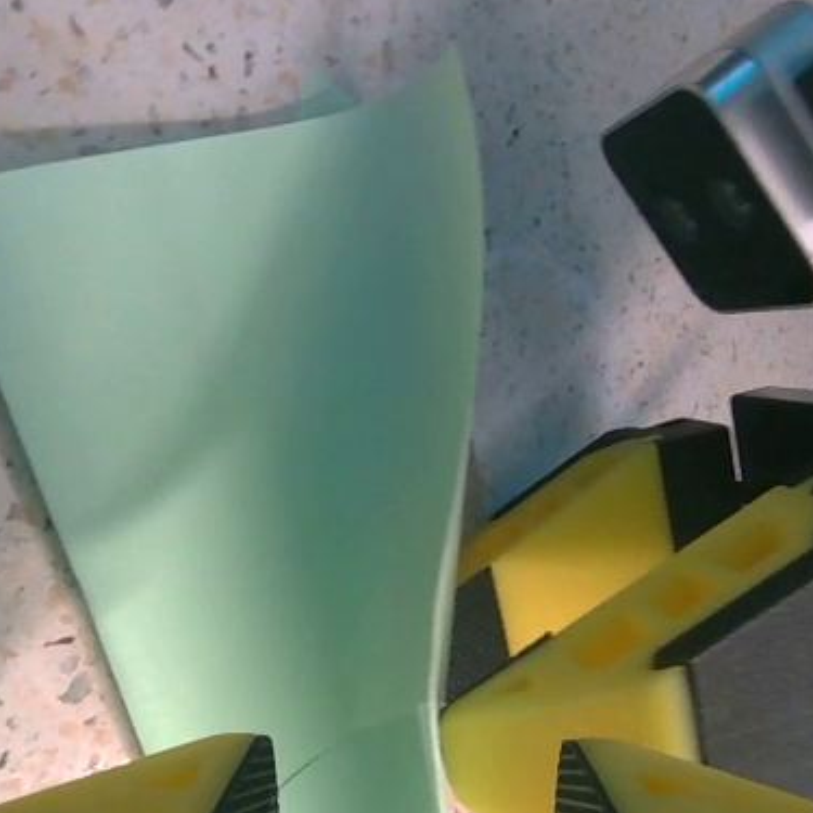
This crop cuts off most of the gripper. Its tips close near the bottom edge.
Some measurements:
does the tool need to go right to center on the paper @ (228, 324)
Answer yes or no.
no
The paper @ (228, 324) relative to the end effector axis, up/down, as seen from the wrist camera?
Estimate: 1.3 inches up.
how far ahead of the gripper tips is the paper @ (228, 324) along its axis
About 2.3 inches along the axis.
